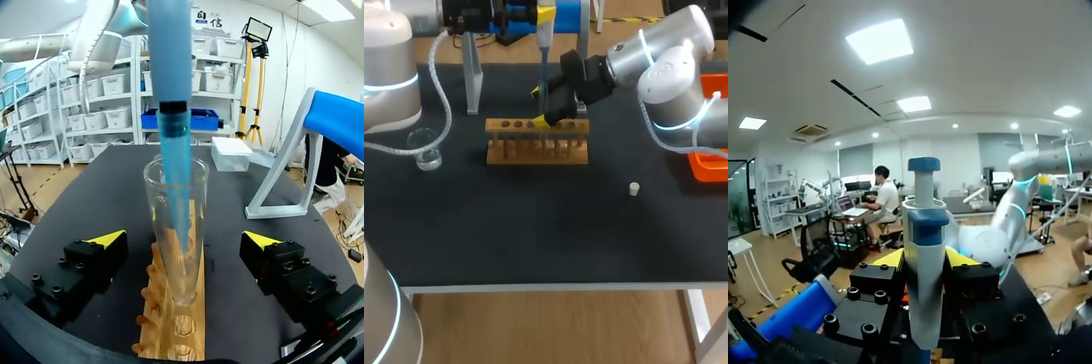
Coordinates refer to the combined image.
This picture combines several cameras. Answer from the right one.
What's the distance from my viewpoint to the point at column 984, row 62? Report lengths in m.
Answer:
1.5 m.
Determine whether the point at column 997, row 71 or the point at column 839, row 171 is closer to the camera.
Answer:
The point at column 997, row 71.
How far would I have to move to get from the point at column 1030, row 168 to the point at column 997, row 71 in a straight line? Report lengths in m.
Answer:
2.2 m.
